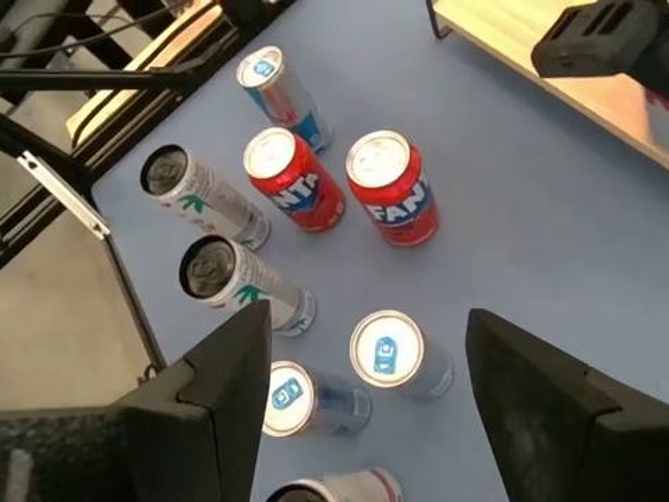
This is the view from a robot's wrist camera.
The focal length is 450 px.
1. Give me the range from the camera to the spot at pixel (491,36). I need it in inches. Digits only.
18.7
2. How far off is the spot at pixel (314,399) from whoever took this picture (inches)? Digits only.
12.4
3. How far is the spot at pixel (311,25) from where the picture was taken (inches)? Digits only.
26.0
4. I want to know how far the spot at pixel (370,297) is from the camera. I need it in inches. Digits only.
18.4
5. What's the spatial distance between the spot at pixel (602,89) and the spot at pixel (311,25) (inches)? Digits only.
16.4
6. camera to the spot at pixel (623,156) distance pls
I need it in inches. Digits only.
16.7
7. Which one is more distant from the lens: the spot at pixel (602,89) or the spot at pixel (145,338)?
spot at pixel (145,338)
8. how far is the spot at pixel (491,36) from the spot at pixel (314,399) in real life
I need it in inches. Digits only.
16.0
